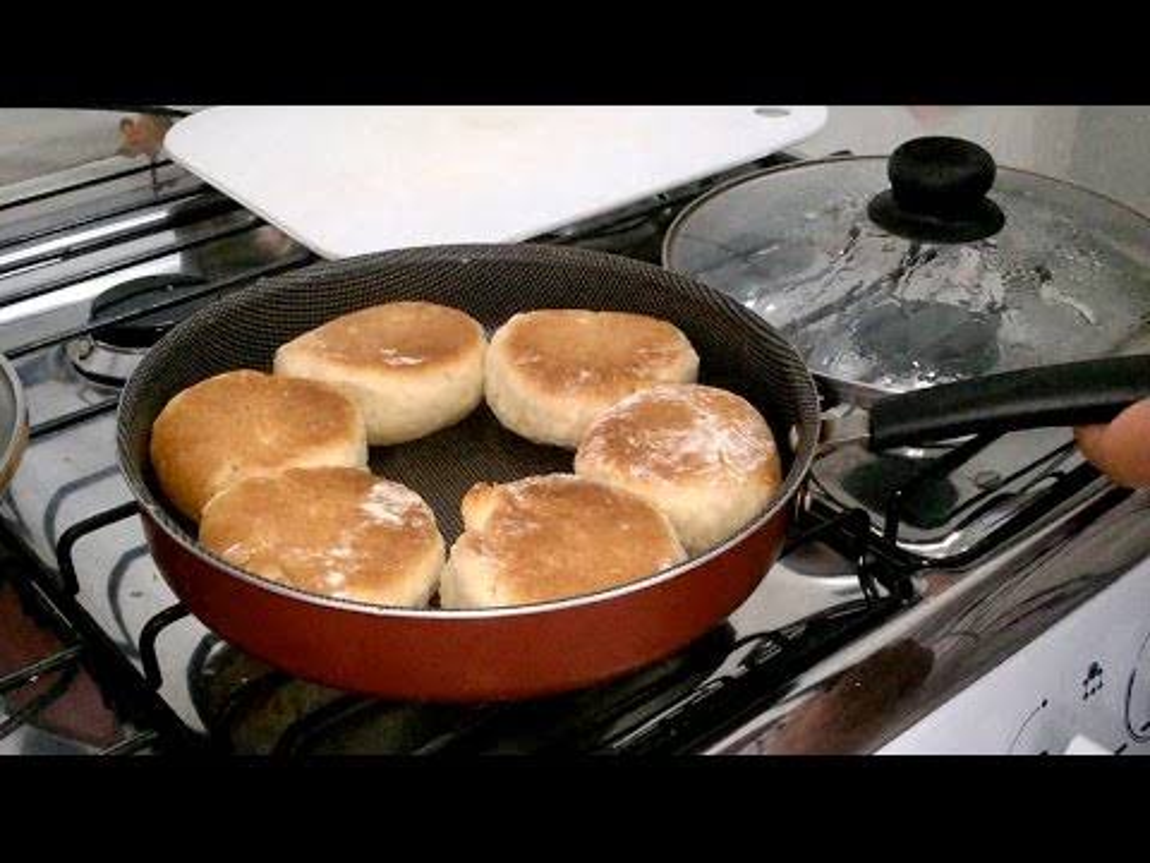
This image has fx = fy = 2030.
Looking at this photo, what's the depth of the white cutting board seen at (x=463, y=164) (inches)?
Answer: Roughly 41.3 in.
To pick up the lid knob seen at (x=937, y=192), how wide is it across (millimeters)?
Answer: Roughly 51 mm.
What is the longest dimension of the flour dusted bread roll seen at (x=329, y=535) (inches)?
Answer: Roughly 3.6 in.
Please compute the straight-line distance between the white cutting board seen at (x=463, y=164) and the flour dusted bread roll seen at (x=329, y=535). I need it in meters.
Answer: Roughly 0.337 m.
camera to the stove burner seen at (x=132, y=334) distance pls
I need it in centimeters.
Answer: Roughly 93.3 cm.
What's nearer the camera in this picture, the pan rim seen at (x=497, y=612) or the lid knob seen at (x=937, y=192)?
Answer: The pan rim.
